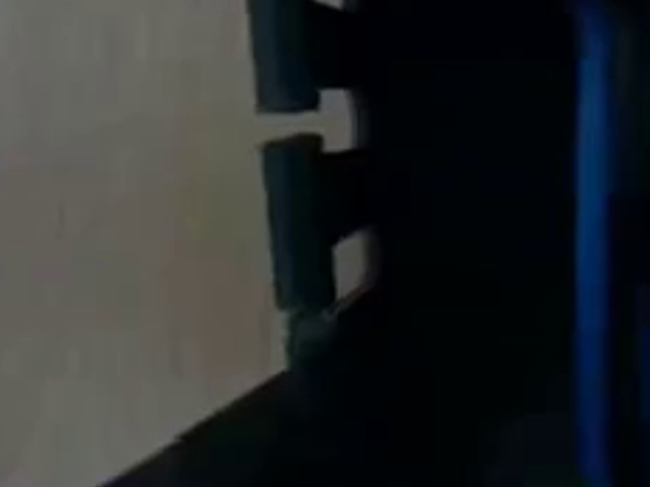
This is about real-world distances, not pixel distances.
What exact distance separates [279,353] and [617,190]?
0.170ft

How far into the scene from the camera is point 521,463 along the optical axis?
0.101m

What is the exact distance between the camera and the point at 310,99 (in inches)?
3.09

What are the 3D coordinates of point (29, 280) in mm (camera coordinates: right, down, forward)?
(-37, 5, 129)

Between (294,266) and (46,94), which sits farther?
(46,94)

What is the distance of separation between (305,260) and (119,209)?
0.045 m

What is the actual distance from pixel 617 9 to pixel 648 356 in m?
0.034

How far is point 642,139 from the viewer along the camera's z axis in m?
0.083

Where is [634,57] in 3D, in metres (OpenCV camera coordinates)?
(0.029, -0.017, 0.081)

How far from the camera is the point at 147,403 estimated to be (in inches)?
5.00

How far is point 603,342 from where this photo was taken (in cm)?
8.7

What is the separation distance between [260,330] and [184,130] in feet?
0.087

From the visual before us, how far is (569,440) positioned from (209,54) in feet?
0.206

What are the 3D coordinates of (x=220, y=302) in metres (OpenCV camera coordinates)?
(-0.012, 0.007, 0.121)

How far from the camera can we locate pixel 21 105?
0.412 ft

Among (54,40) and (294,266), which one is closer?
(294,266)

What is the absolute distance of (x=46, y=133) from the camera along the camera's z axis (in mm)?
125

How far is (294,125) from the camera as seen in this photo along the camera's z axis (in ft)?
0.369

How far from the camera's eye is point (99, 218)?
0.125 m

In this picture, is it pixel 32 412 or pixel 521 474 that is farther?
pixel 32 412
